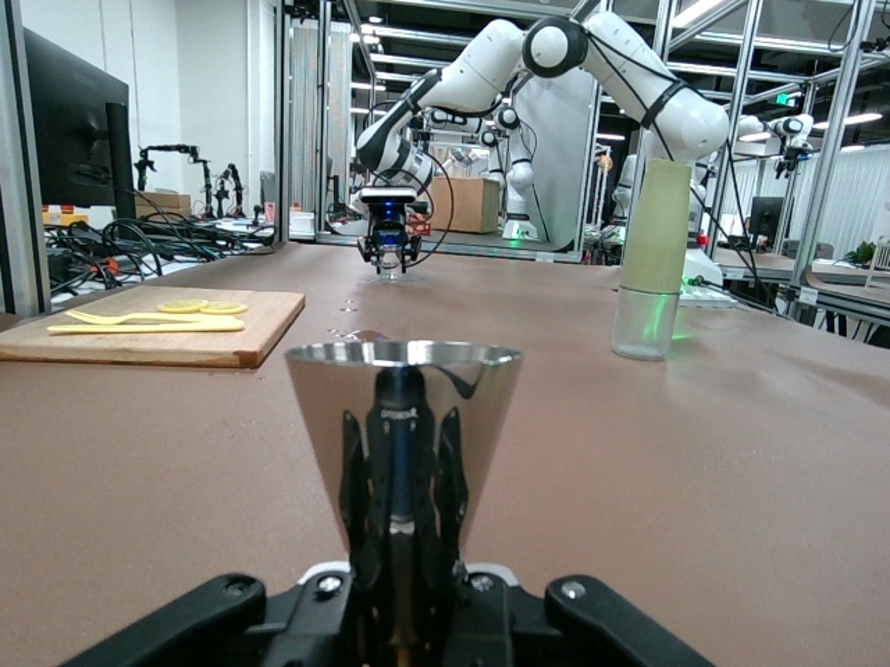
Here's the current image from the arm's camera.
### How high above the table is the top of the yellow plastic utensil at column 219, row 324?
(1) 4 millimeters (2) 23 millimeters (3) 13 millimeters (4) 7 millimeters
2

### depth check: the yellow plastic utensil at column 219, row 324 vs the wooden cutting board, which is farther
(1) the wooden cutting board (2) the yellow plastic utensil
1

